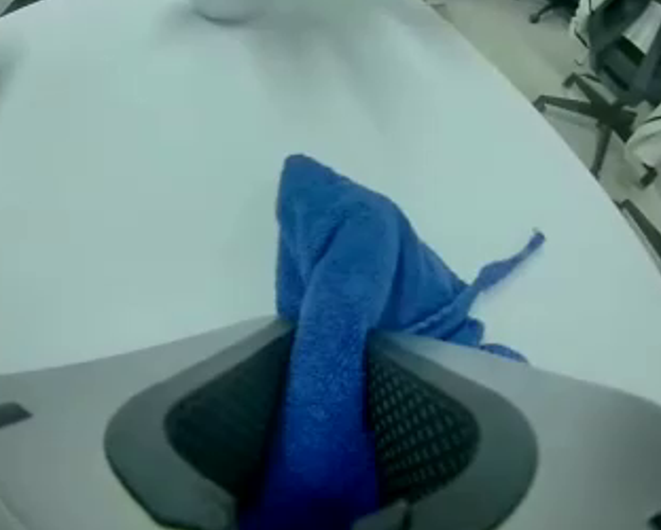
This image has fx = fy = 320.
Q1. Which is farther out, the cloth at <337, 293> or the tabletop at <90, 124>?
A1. The tabletop

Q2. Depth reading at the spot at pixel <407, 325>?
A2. 12.0 cm

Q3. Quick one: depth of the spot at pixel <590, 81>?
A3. 101.5 cm

